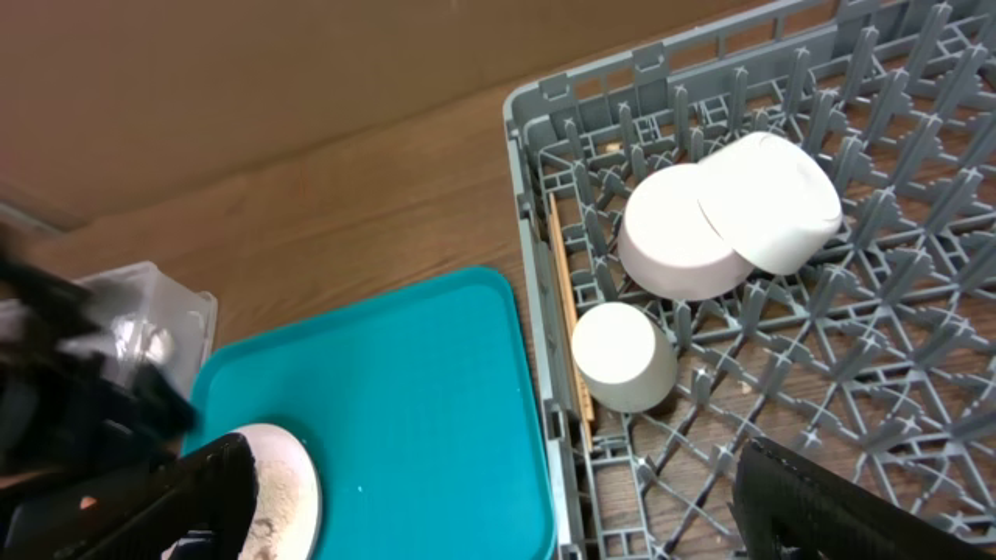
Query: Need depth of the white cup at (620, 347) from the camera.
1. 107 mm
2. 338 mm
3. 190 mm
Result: 2
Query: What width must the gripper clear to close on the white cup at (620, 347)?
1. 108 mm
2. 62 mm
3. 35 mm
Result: 2
